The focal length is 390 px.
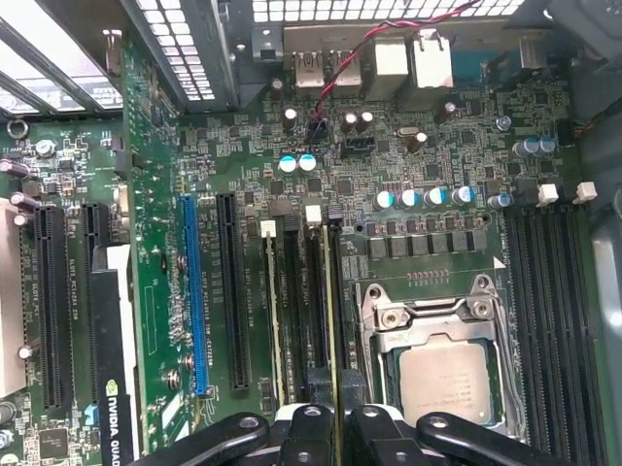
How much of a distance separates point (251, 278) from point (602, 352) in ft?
0.604

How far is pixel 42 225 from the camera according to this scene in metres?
0.171

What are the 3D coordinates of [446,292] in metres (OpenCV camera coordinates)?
(0.069, 0.027, 0.192)

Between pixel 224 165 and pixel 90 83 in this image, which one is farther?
pixel 224 165

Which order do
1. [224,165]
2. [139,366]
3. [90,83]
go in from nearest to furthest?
[139,366], [90,83], [224,165]

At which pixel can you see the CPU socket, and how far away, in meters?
(441, 369), 0.183 meters

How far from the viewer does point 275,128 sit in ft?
0.629

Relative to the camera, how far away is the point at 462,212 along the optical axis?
19.6 cm

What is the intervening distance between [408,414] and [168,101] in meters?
0.177

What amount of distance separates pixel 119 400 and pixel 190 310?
0.199 ft

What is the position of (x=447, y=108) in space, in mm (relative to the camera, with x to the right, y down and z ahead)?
(68, -64, 188)

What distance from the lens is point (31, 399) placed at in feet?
0.570

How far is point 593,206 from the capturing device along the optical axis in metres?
0.201

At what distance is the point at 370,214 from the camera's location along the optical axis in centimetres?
19.2

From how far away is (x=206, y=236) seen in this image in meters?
0.185

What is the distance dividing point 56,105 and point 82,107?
1.0 cm

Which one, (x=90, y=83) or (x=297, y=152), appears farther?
(x=297, y=152)

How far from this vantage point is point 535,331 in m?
0.195
